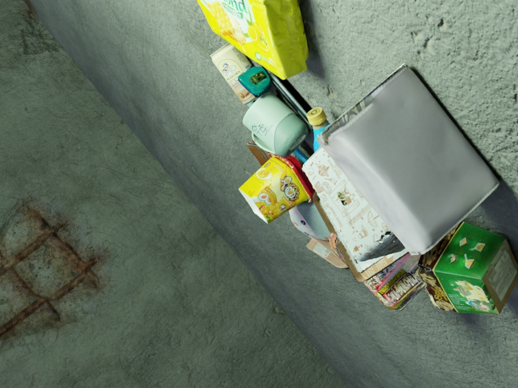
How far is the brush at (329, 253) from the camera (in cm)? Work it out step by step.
Edge pixels: (309, 241), (348, 267)
True size parallel to the image plane ≈ 11.6 cm
Apparent size = √((348 − 309)² + (267 − 241)²) = 47 px
Focal length ≈ 560 px
Depth = focal length × true size ÷ apparent size = 560 × 11.6 ÷ 47 = 138.2 cm
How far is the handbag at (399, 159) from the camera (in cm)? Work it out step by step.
Edge pixels: (360, 100), (461, 221)
True size parallel to the image plane ≈ 20.0 cm
Apparent size = √((461 − 360)² + (221 − 100)²) = 158 px
Depth = focal length × true size ÷ apparent size = 560 × 20.0 ÷ 158 = 70.9 cm
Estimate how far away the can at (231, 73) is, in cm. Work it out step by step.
Edge pixels: (219, 48), (254, 98)
True size parallel to the image plane ≈ 12.0 cm
Apparent size = √((254 − 219)² + (98 − 48)²) = 61 px
Depth = focal length × true size ÷ apparent size = 560 × 12.0 ÷ 61 = 110.2 cm
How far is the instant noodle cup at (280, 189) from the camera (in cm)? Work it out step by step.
Edge pixels: (247, 202), (301, 165)
True size parallel to the image plane ≈ 13.8 cm
Apparent size = √((301 − 247)² + (202 − 165)²) = 65 px
Depth = focal length × true size ÷ apparent size = 560 × 13.8 ÷ 65 = 118.9 cm
